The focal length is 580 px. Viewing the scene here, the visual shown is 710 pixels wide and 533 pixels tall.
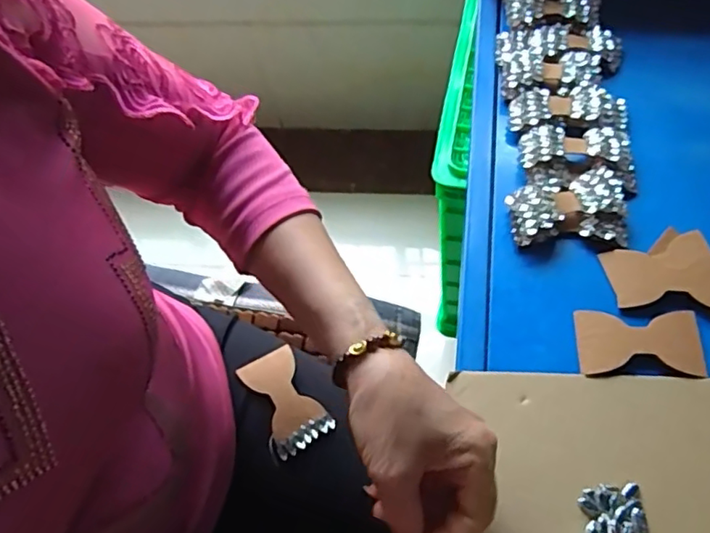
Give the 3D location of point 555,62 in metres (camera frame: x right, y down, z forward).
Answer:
(0.188, -0.191, 0.532)

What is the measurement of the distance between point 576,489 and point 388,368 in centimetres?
15.2

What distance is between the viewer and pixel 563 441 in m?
0.366

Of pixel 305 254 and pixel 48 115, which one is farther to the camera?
pixel 305 254

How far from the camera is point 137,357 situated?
273 mm

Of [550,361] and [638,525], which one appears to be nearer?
[638,525]

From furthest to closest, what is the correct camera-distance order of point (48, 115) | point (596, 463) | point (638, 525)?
1. point (596, 463)
2. point (638, 525)
3. point (48, 115)

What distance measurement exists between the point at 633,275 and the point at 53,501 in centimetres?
37.8

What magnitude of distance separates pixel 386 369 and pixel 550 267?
0.192 meters

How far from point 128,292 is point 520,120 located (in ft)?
1.218

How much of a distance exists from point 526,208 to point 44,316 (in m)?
0.328

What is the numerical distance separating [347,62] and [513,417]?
1165mm

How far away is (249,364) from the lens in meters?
0.493

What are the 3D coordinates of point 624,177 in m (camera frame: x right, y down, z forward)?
(0.216, -0.071, 0.450)

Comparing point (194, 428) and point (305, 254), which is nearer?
point (305, 254)

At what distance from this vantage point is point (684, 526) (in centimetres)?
33.5

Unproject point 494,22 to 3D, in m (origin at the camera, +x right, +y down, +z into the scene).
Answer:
(0.143, -0.251, 0.588)

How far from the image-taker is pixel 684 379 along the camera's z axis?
0.371m

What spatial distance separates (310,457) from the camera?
45.6 cm

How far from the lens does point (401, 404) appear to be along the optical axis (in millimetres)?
295

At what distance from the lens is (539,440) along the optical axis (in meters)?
0.368

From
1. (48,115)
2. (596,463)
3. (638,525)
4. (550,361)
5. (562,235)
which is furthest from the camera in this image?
(562,235)

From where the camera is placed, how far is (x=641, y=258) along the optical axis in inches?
16.40
